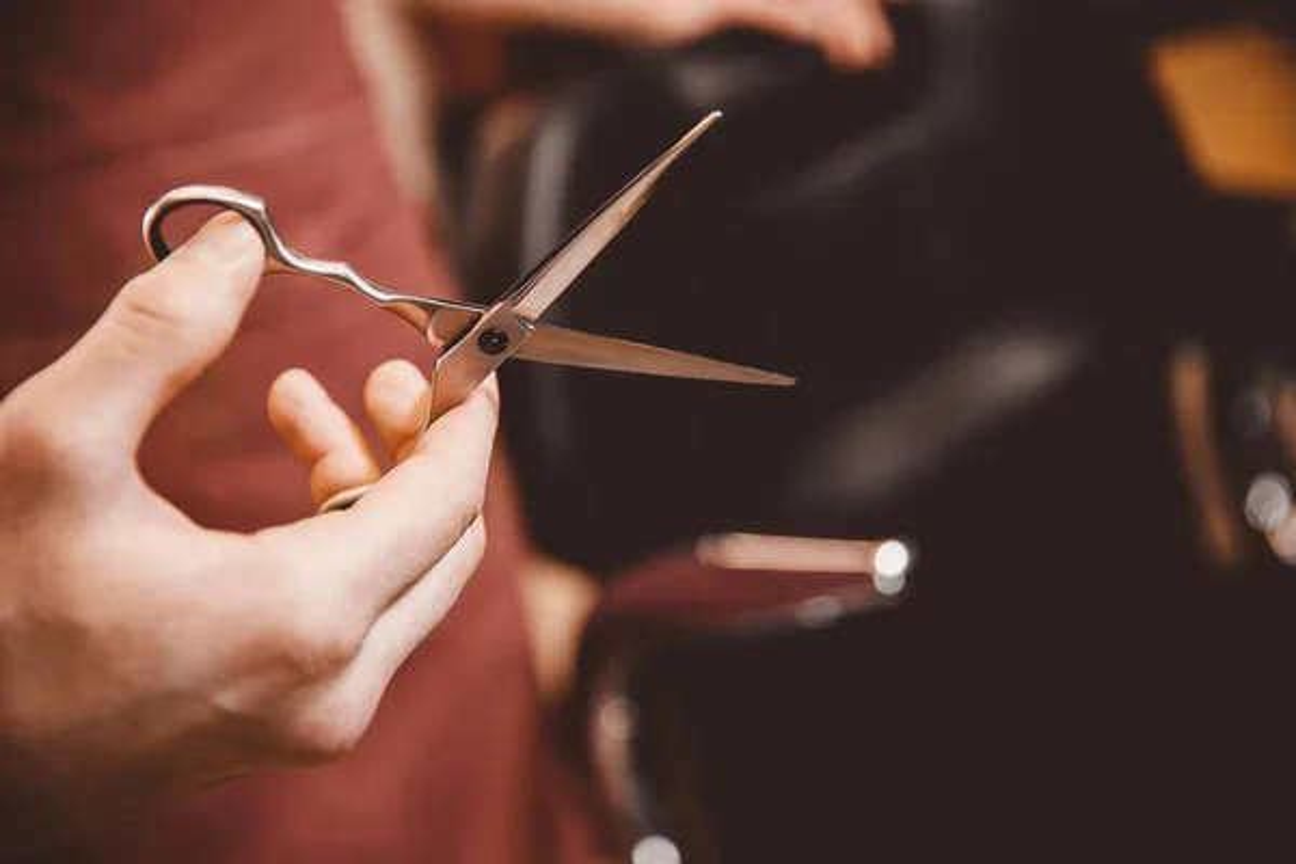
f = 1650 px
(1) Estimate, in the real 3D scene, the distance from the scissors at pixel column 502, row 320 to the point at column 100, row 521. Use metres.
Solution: 0.102 metres
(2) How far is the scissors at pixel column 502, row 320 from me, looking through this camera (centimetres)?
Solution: 38.9 centimetres
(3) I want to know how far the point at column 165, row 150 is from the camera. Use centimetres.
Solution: 52.3 centimetres
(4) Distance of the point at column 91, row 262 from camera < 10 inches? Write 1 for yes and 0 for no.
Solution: 0
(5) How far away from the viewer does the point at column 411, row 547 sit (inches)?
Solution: 14.2 inches
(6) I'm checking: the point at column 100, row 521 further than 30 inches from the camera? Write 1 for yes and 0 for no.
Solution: 0
